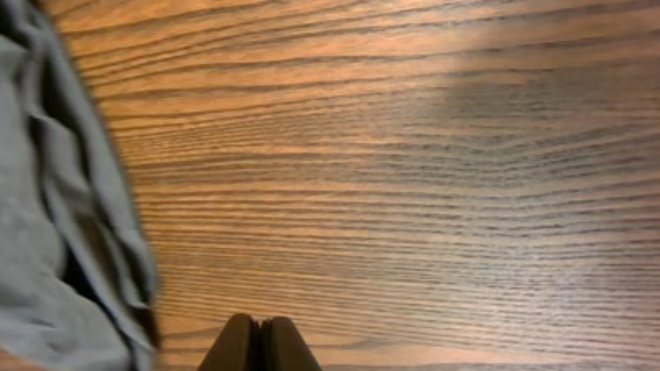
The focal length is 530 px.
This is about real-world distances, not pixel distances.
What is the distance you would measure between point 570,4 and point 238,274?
17.5 cm

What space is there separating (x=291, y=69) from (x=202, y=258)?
0.109 meters

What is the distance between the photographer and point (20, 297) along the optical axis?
315mm

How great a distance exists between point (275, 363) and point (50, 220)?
256mm

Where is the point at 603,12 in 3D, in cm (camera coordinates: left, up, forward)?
(-7.8, 5.1, 16.2)

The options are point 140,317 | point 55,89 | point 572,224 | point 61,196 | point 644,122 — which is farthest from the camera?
point 140,317

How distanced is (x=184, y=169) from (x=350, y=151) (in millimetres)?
80

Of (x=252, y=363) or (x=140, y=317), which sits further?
(x=140, y=317)

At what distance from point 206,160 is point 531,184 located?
0.129 metres

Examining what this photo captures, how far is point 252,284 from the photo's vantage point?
0.834 feet

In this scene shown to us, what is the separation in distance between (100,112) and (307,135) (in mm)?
105

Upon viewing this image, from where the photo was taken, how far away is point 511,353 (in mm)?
223

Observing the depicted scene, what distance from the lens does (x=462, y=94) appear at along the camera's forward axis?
0.606 ft

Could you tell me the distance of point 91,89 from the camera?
0.236 m

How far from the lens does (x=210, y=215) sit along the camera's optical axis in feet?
0.802

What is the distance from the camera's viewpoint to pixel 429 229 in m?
0.211

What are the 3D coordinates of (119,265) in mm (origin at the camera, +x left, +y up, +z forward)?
(113, -43, 277)

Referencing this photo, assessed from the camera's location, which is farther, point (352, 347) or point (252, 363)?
point (352, 347)

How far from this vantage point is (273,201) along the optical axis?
229 mm

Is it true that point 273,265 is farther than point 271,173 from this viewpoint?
Yes

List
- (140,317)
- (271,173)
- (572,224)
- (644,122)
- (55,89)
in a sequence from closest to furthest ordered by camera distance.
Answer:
(644,122)
(572,224)
(271,173)
(55,89)
(140,317)

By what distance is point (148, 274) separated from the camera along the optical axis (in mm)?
275

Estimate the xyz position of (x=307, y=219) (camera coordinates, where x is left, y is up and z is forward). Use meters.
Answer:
(0.010, -0.014, 0.227)
